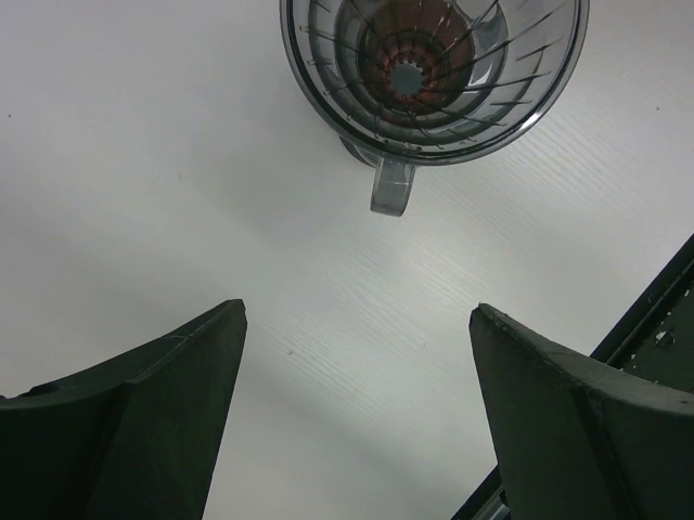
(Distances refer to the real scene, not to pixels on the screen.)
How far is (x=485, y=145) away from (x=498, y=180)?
0.218 m

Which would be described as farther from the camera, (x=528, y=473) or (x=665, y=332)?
(x=665, y=332)

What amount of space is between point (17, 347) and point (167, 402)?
397 mm

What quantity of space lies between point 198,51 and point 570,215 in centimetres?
33.7

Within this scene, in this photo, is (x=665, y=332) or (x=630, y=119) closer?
(x=630, y=119)

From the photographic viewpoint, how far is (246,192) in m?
0.358

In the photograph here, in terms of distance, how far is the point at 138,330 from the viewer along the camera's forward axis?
379 millimetres

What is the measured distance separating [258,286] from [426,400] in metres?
0.183

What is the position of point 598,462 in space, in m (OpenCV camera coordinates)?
(0.041, 0.034, 0.070)

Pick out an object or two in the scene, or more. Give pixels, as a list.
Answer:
- clear dripper [434,65]

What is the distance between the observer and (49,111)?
1.150 feet

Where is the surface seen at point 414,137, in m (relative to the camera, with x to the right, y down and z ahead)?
(0.024, -0.048, 0.164)

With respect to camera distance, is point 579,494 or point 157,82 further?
point 157,82

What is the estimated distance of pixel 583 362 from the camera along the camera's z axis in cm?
9.2

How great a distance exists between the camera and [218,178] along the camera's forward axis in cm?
35.7

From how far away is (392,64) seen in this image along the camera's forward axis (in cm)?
21.4

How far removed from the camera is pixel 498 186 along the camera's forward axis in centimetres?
35.5

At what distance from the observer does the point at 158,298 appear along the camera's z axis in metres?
0.374
